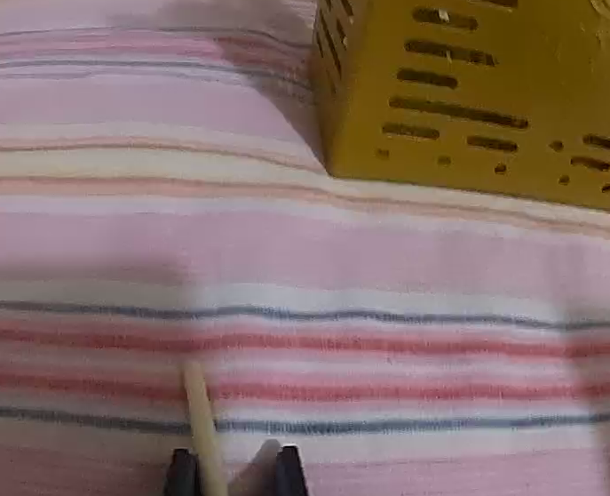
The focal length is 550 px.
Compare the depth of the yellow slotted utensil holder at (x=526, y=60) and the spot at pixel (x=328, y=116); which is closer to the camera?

the yellow slotted utensil holder at (x=526, y=60)

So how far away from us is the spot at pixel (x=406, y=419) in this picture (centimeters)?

Somewhere near 13.0 cm.

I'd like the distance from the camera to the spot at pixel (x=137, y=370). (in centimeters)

Around 12.7 cm.

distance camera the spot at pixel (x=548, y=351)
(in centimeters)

Roughly 15.1 cm.

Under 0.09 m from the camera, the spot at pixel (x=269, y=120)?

nope

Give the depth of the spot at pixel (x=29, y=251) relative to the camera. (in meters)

Approximately 0.143 m.

